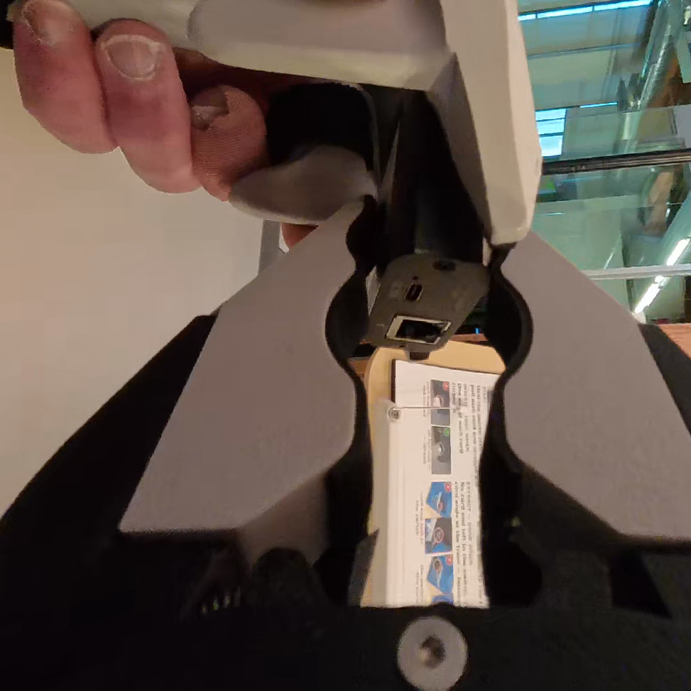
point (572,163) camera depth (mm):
1832
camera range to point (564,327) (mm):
89
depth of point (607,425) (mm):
74
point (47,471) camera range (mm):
78
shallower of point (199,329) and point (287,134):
point (199,329)
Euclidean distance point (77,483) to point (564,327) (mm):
70
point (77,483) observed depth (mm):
77
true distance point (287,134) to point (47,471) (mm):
122
